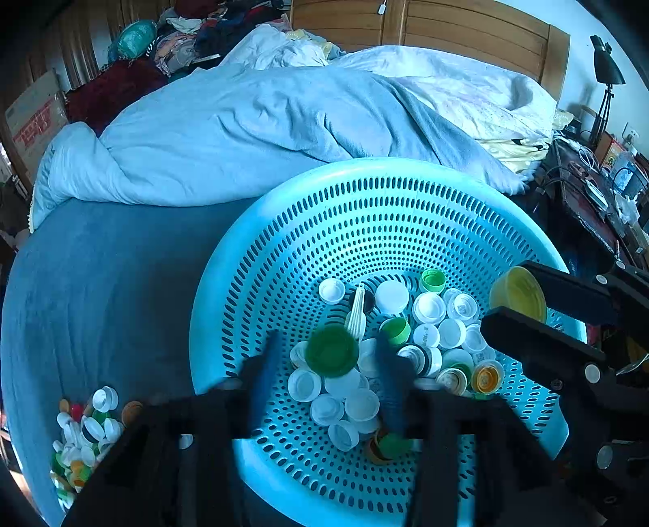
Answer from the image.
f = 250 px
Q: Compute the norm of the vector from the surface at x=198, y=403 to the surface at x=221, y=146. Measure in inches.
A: ~19.7 inches
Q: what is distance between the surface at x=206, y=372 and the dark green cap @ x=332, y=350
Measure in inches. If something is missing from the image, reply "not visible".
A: ~4.6 inches
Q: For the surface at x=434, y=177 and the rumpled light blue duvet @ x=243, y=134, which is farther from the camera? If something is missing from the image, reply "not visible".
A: the rumpled light blue duvet @ x=243, y=134
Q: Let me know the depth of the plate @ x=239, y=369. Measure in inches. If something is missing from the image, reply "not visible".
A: not visible
